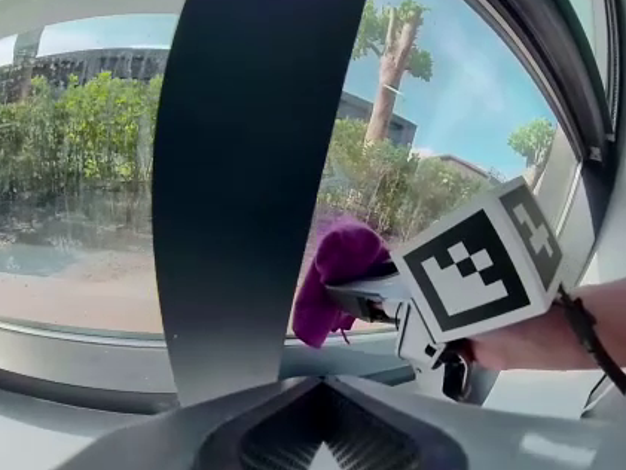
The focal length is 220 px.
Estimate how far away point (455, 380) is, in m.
0.162
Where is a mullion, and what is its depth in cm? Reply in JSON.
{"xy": [256, 107], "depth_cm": 7.6}
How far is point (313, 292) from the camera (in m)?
0.244
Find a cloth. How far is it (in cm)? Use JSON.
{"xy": [335, 271], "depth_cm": 22.4}
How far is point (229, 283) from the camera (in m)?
0.108
